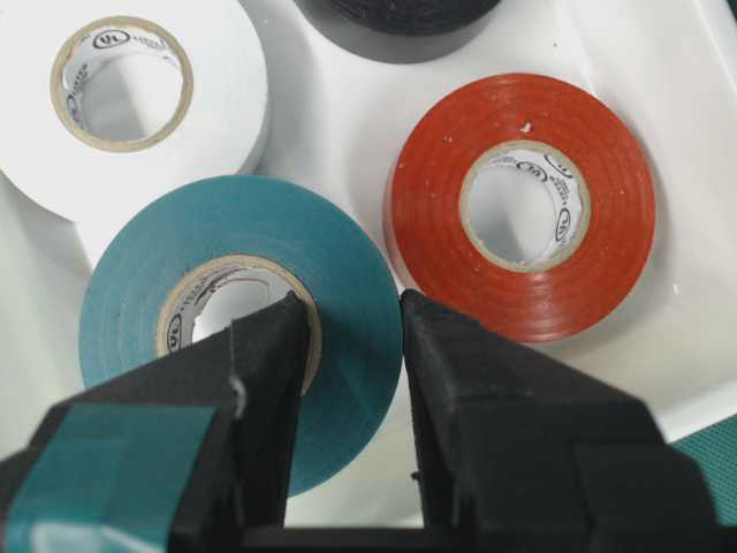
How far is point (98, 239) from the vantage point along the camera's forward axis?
21.3cm

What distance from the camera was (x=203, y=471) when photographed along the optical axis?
7.9 centimetres

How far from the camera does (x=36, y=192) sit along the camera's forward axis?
200 mm

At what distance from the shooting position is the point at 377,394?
0.483ft

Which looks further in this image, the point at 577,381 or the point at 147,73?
the point at 147,73

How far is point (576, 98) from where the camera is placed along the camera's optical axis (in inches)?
8.23

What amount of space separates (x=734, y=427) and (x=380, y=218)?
0.12m

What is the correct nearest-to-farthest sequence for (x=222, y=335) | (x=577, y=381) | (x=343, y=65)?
(x=577, y=381) → (x=222, y=335) → (x=343, y=65)

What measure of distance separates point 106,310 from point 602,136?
0.14m

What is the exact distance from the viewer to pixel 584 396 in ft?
0.30

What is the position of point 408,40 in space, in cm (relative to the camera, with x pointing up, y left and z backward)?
(6.9, -1.2, -20.8)

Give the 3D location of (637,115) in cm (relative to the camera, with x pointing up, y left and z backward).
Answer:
(5.1, -8.2, -22.4)

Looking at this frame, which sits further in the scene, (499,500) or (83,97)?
(83,97)

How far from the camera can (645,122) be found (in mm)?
223

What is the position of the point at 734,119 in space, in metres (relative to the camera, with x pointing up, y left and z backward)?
(0.047, -0.103, -0.207)

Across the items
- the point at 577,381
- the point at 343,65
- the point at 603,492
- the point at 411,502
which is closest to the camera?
the point at 603,492

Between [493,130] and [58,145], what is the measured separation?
0.383ft

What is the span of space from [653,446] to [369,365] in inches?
2.93

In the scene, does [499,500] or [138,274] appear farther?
[138,274]

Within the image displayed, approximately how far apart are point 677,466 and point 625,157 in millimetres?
150

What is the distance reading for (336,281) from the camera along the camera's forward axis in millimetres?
149

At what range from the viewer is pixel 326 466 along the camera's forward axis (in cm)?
14.7

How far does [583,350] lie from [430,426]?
0.11m
